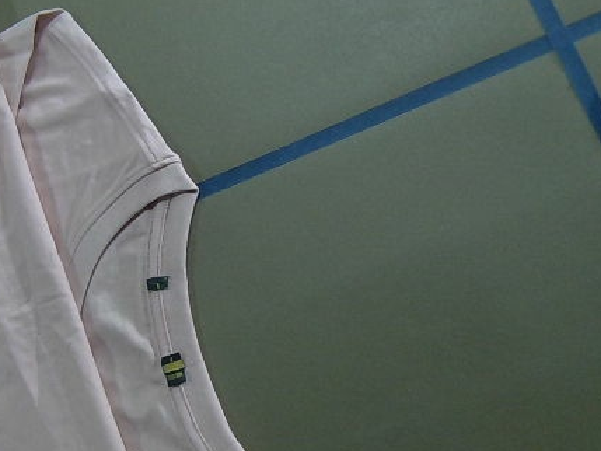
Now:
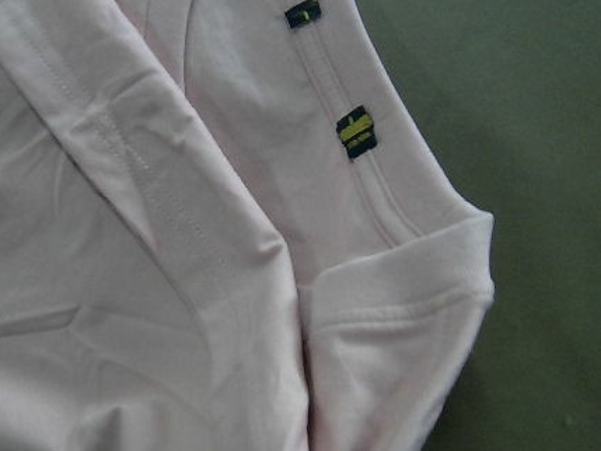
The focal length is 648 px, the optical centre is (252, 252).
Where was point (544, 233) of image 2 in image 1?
out of view
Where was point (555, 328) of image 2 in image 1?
out of view
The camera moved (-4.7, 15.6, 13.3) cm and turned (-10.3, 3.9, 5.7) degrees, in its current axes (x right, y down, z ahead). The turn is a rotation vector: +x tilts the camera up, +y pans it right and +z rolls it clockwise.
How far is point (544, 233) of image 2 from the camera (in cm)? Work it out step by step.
Match in image 1: out of view, so can't triangulate
Depth ≈ 21.5 cm
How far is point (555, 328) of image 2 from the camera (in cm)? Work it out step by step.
Match in image 1: out of view, so can't triangulate
Depth ≈ 21.5 cm
